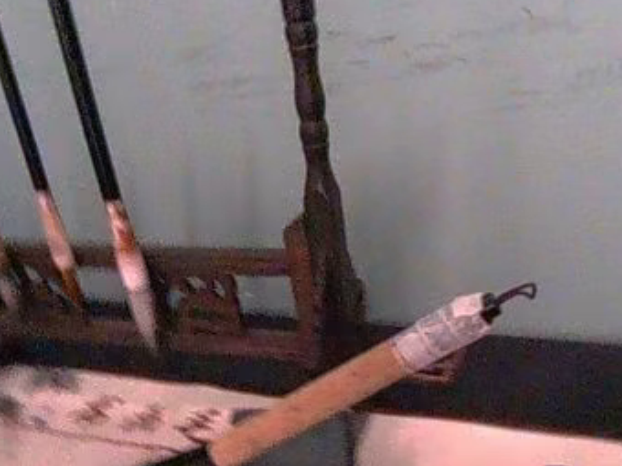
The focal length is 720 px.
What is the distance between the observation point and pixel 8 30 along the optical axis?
492mm

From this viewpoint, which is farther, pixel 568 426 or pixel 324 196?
pixel 568 426

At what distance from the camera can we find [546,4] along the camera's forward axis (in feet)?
1.164

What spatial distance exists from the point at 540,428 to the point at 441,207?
0.462ft

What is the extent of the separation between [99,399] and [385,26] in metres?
0.272

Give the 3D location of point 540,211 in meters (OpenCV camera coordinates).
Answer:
(0.130, -0.012, 0.401)

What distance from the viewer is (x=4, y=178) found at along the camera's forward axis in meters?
0.552

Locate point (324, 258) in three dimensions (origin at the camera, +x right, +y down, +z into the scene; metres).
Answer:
(0.007, 0.012, 0.320)

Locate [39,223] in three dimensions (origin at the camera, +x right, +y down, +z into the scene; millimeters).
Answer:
(-204, -6, 560)

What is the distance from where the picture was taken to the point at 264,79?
0.434 metres

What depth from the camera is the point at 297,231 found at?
0.323 m

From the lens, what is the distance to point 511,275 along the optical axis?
0.425 meters

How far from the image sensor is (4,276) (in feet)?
1.278

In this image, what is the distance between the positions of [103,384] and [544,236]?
0.280 m

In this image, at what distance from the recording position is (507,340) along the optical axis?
16.92 inches

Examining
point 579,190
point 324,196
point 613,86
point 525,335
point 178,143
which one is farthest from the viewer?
point 178,143

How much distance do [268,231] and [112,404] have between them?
0.145m

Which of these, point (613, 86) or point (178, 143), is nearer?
point (613, 86)

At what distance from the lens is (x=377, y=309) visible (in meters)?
0.474

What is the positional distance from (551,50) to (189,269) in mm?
213

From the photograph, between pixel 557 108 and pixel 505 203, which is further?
pixel 505 203

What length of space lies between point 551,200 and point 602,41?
9.0 centimetres

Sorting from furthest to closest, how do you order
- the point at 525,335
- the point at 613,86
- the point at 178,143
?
the point at 178,143, the point at 525,335, the point at 613,86
